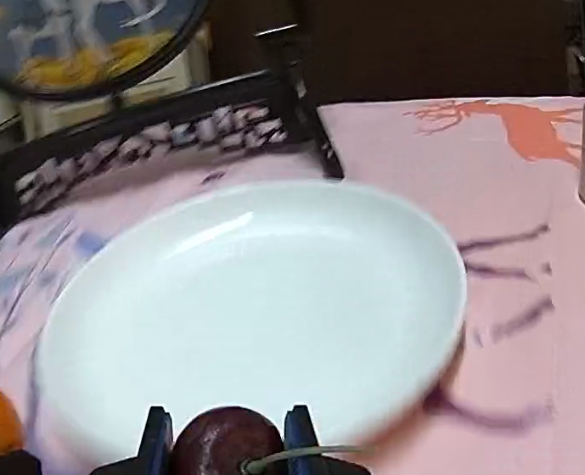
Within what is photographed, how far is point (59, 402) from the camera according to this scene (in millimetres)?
248

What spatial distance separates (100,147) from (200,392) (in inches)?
13.08

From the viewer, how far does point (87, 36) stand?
0.454m

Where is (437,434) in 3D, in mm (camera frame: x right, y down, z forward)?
(72, 92, 231)

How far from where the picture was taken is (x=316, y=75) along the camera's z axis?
1.196 m

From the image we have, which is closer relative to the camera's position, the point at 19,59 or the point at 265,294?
the point at 265,294

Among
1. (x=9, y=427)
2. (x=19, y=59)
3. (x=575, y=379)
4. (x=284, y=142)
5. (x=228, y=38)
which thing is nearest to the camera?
(x=9, y=427)

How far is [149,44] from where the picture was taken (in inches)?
18.52

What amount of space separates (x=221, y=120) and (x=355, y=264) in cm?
24.8

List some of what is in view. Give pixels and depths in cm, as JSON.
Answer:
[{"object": "cherry", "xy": [229, 472], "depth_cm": 9.4}]

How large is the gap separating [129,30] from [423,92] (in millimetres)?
815

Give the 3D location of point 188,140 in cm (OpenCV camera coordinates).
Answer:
(-10.5, -10.1, 52.5)

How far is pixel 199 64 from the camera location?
1220 millimetres

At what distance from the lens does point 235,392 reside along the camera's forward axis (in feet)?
0.902

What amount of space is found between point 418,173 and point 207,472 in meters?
0.395

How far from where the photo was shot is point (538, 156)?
0.445 meters

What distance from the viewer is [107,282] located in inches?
14.00

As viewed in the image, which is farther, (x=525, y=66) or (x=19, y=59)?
(x=525, y=66)
